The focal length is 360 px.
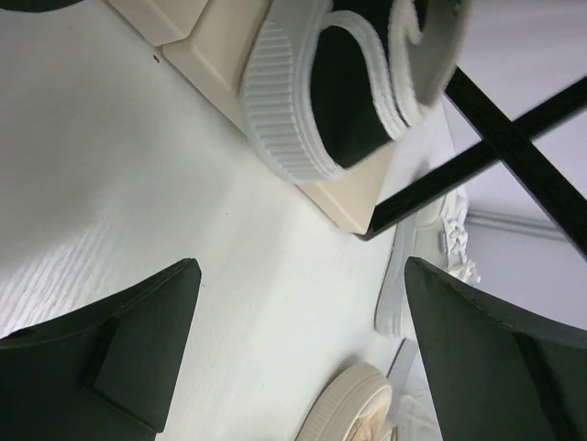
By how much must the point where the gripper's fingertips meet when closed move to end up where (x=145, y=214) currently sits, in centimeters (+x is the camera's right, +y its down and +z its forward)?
(-7.9, -2.2, 3.3)

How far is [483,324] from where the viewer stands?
8.4 centimetres

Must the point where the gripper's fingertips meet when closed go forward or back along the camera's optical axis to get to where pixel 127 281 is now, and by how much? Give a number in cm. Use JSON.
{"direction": "forward", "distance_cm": 3.2}

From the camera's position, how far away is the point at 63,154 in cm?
14.7

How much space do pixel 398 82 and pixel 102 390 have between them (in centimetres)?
14.3

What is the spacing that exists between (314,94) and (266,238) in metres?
0.129

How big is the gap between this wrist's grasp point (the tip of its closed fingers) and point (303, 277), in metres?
0.166

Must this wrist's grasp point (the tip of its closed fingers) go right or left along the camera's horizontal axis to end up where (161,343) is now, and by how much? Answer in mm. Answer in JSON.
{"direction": "left", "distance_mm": 44}

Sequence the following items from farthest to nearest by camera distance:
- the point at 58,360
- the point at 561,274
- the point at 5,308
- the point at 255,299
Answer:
the point at 561,274 → the point at 255,299 → the point at 5,308 → the point at 58,360

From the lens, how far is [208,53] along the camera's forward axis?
0.165 metres

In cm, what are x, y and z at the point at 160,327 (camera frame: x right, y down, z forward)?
(-4.3, 3.3, 11.0)

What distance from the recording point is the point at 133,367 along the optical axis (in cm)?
9.3

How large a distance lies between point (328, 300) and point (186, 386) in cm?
16.8

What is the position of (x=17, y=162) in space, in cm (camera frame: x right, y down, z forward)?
(-10.7, -2.3, 13.6)

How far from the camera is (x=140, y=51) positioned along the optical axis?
0.165m

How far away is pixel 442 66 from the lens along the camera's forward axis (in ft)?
0.622

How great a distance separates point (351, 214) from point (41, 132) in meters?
0.223

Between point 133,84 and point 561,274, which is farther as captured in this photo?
point 561,274

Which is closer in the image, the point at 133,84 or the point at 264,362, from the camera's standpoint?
the point at 133,84

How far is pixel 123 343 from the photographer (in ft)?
0.289

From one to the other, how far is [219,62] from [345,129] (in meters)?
0.069

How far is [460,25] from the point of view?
188 millimetres

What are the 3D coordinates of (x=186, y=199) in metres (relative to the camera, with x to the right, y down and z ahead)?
(-0.063, -0.012, 0.201)

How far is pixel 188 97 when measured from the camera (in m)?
0.189

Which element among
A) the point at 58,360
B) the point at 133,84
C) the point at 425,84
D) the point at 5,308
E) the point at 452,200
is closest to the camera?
the point at 58,360

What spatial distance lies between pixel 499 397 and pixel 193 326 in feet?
0.600
